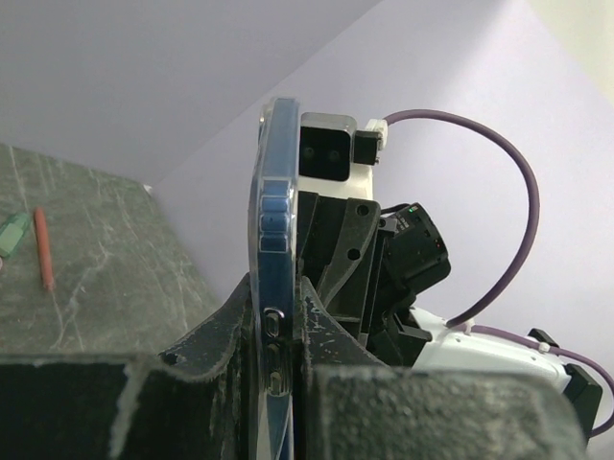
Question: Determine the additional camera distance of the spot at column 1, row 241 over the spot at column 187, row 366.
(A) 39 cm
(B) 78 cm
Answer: (A) 39 cm

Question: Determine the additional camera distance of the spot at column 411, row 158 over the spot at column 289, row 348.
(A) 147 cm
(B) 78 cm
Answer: (B) 78 cm

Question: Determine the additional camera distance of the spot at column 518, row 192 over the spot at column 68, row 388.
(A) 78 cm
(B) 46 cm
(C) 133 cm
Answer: (A) 78 cm

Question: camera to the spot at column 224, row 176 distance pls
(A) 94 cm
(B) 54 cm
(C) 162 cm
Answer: (A) 94 cm

